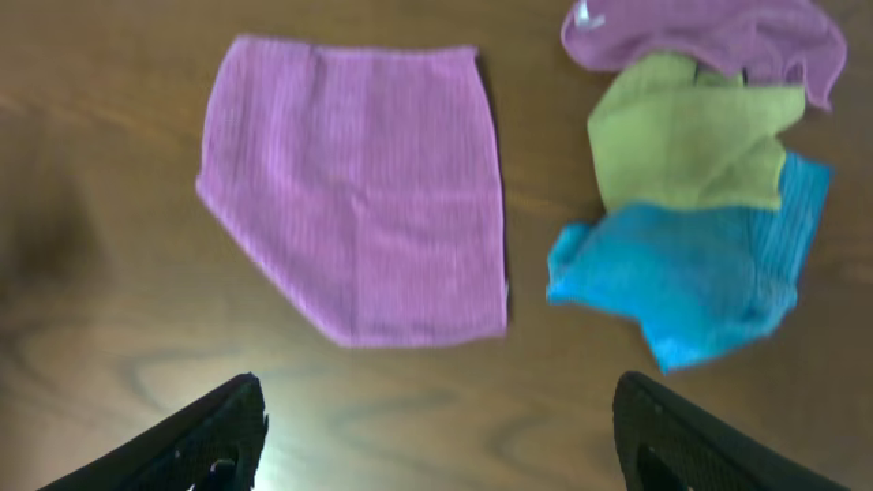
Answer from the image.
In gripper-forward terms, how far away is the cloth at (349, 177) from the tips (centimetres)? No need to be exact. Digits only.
35
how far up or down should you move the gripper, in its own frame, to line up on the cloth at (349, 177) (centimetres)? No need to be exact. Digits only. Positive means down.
5
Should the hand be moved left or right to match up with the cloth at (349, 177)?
left
